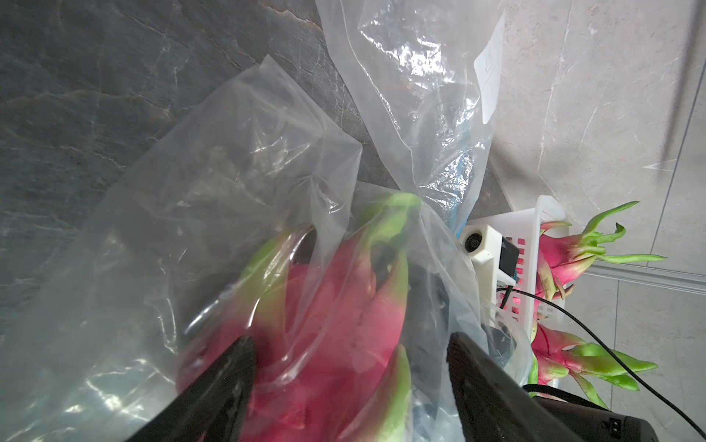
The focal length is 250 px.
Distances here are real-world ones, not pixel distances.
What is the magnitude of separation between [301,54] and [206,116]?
0.273ft

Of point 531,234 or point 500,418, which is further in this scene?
point 531,234

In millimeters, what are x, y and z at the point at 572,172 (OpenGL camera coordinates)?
(406, 66, -454)

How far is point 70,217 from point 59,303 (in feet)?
0.117

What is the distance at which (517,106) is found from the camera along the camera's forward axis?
0.379 metres

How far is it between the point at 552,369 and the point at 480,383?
402 mm

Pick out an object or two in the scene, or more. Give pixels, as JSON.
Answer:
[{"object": "clear zip-top bag", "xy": [230, 172]}, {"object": "fruit", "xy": [344, 325]}]

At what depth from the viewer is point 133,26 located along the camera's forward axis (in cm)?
12.1

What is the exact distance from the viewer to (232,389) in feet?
0.261

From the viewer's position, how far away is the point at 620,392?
2.012 feet

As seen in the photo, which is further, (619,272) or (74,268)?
(619,272)

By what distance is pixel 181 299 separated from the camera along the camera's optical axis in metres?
0.139

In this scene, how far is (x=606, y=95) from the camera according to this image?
0.318 meters

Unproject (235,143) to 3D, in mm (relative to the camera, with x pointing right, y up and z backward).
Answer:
(-73, 40, -155)

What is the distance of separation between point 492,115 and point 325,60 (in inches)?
5.64

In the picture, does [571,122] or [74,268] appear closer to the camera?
[74,268]

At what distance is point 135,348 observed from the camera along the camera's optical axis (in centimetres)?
12.7

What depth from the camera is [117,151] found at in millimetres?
119
